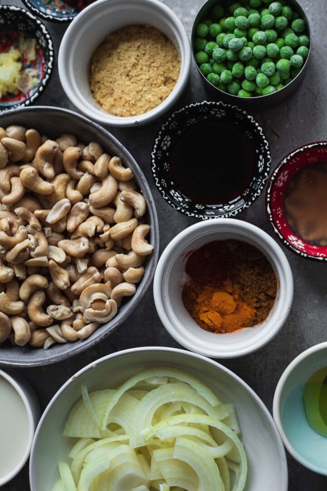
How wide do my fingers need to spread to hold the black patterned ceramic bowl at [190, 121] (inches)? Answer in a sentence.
The width of the black patterned ceramic bowl at [190, 121] is 3.1 inches.

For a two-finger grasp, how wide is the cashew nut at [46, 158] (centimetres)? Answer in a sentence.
For the cashew nut at [46, 158], the width is 1.2 centimetres.

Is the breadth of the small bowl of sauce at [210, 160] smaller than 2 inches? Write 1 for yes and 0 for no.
0

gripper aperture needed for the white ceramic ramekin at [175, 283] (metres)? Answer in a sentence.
The physical width of the white ceramic ramekin at [175, 283] comes out to 0.088 metres.

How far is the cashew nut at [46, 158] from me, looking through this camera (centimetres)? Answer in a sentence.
Measured from the camera, the cashew nut at [46, 158] is 49.3 centimetres away.

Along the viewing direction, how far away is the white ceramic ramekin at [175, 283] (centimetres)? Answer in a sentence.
The camera sees the white ceramic ramekin at [175, 283] at a depth of 50.3 centimetres.

